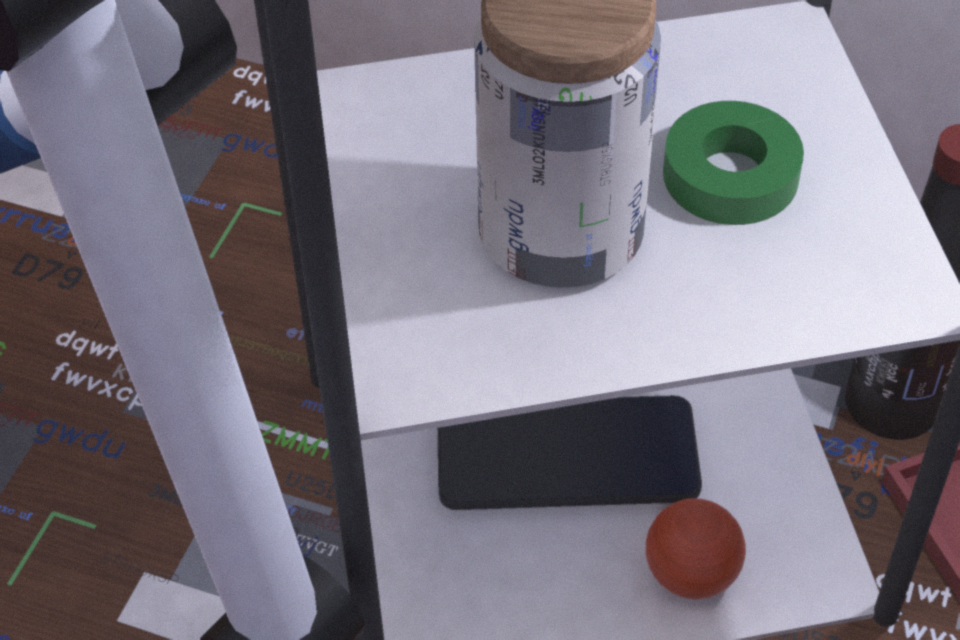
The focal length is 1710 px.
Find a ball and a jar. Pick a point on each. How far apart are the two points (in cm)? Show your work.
Ball: pixel (695, 548), depth ≈ 95.6 cm
Jar: pixel (564, 134), depth ≈ 72.3 cm
Offset in the image plane ≈ 22.3 cm
Depth offset = 95.6 − 72.3 = 23.3 cm
Distance = √(offset in the image plane² + depth offset²) = √(22.3² + 23.3²) = 32.3 cm
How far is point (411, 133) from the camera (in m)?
0.875
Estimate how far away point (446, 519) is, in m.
1.034
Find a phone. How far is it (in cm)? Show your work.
Pixel: (573, 456)
Edge pixels: (438, 456), (697, 448)
Size in pixels = √((697 − 438)² + (456 − 448)²) = 259 px
Actual size ≈ 15.9 cm
Distance from the camera = focal length × actual size ÷ size in pixels = 1710 × 15.9 ÷ 259 = 105.0 cm
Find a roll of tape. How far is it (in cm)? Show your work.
Pixel: (726, 187)
Edge pixels: (664, 154), (800, 171)
Size in pixels = √((800 − 664)² + (171 − 154)²) = 137 px
Actual size ≈ 6.6 cm
Distance from the camera = focal length × actual size ÷ size in pixels = 1710 × 6.6 ÷ 137 = 82.4 cm
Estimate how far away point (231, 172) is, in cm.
122.8
